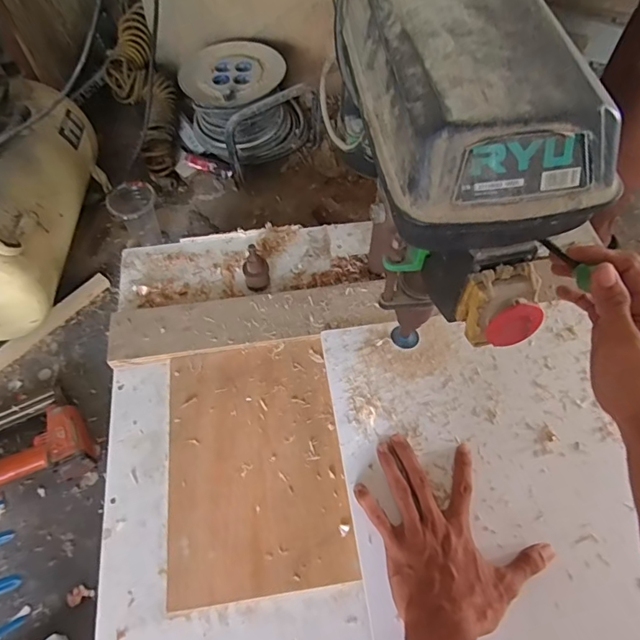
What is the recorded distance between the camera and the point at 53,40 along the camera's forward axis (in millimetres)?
1019

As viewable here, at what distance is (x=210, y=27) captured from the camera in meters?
1.086

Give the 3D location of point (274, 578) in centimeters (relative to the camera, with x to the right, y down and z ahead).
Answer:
(-4.5, 25.7, 47.3)

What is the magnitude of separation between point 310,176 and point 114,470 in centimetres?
76.1

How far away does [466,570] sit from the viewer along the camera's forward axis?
1.417ft

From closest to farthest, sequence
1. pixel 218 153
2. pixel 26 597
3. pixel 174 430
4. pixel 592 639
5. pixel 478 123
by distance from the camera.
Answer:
pixel 478 123 < pixel 592 639 < pixel 174 430 < pixel 26 597 < pixel 218 153

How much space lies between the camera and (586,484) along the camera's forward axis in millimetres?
500

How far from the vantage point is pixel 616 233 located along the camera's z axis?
996mm

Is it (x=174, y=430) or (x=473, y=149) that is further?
(x=174, y=430)

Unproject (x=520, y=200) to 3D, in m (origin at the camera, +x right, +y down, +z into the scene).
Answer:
(0.121, -0.072, 0.287)

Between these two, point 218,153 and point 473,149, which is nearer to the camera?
point 473,149

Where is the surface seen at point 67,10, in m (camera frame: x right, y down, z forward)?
(-0.555, -0.680, 1.044)

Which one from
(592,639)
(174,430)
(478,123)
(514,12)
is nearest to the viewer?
(478,123)

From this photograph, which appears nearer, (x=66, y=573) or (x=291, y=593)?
(x=291, y=593)

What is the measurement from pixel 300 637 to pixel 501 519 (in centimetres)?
23.0

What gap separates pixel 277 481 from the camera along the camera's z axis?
0.521 m

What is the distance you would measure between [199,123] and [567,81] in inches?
35.98

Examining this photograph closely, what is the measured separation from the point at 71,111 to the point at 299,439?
2.610 ft

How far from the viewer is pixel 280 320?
61.4cm

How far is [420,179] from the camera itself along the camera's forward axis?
0.284 metres

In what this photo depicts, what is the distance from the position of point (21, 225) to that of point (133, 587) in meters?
0.536

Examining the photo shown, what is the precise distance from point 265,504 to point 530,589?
0.275m

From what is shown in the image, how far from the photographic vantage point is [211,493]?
51.2 cm
